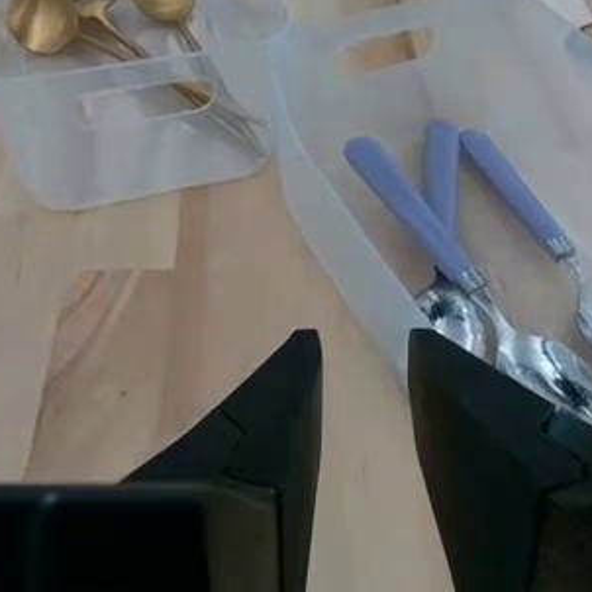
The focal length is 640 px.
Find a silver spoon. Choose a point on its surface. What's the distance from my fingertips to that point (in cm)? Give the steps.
Where the fingertips would meet: at (378, 351), depth: about 10.9 cm
Silver spoon: at (538, 359), depth: about 25.5 cm
Ahead = object depth - fingertip depth = 25.5 - 10.9 = 14.6 cm
Right of the fingertips: about 7.9 cm
Down from the fingertips: about 2.9 cm
Straight-line distance = sqrt(ahead^2 + right^2 + down^2) = sqrt(14.6^2 + 7.9^2 + 2.9^2) = 16.9 cm
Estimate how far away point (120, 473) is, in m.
0.233
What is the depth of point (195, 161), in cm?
31.4
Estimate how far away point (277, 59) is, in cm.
29.0
